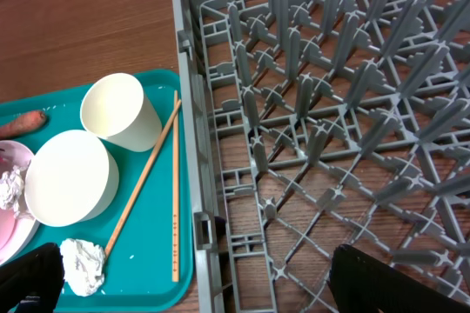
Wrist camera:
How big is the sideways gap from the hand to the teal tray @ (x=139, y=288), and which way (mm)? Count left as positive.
65
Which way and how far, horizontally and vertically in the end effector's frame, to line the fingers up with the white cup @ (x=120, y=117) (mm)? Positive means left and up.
[96, -32]
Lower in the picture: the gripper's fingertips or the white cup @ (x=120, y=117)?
the gripper's fingertips
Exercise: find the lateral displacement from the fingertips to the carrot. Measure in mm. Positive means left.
248
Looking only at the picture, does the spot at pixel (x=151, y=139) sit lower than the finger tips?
no
